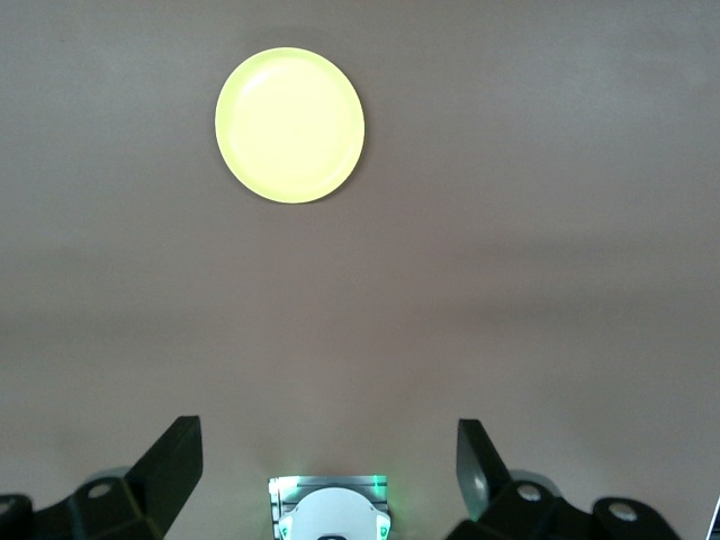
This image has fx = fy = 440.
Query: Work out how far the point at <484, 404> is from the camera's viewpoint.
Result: 682 mm
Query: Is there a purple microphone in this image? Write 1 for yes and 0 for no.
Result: 0
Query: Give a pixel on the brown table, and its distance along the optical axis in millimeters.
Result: <540, 281>, 623 mm
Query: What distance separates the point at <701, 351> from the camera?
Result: 660 mm
